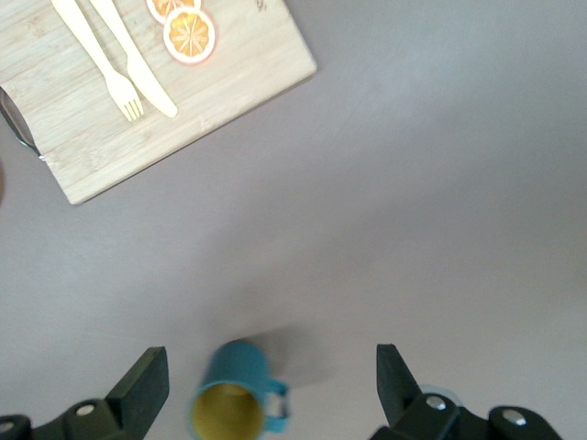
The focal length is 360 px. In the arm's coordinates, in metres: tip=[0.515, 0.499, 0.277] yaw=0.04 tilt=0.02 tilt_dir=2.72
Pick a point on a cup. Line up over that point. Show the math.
Cup: pixel (227, 408)
Going straight down, the gripper lands at: (289, 245)
Gap right in the picture: about -0.075 m
Gap up in the picture: about -0.188 m
Picture right, in the arm's axes = (cos(yaw), sin(yaw)) = (cos(0.04), sin(0.04)) = (0.999, 0.040)
Picture up, in the arm's axes = (-sin(yaw), cos(yaw)) = (-0.040, 0.999)
Move = gap right * picture right + gap up * picture up = -0.075 * (0.999, 0.040) + (-0.188) * (-0.040, 0.999) = (-0.067, -0.191) m
Target = tip + move = (0.515, 0.499) + (-0.067, -0.191) = (0.448, 0.308) m
Length of the move = sqrt((-0.067)^2 + (-0.191)^2) = 0.202 m
Lined up before the move (within 0.02 m)? 0.202 >= 0.02, so no
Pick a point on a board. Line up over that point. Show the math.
Board: pixel (93, 148)
Going straight down, the gripper lands at: (289, 245)
Gap right in the picture: about -0.222 m
Gap up in the picture: about 0.118 m
Picture right, in the arm's axes = (cos(yaw), sin(yaw)) = (cos(0.04), sin(0.04)) = (0.999, 0.040)
Picture up, in the arm's axes = (-sin(yaw), cos(yaw)) = (-0.040, 0.999)
Move = gap right * picture right + gap up * picture up = -0.222 * (0.999, 0.040) + 0.118 * (-0.040, 0.999) = (-0.226, 0.109) m
Target = tip + move = (0.515, 0.499) + (-0.226, 0.109) = (0.289, 0.608) m
Length of the move = sqrt((-0.226)^2 + 0.109^2) = 0.251 m
Lined up before the move (within 0.02 m)? 0.251 >= 0.02, so no
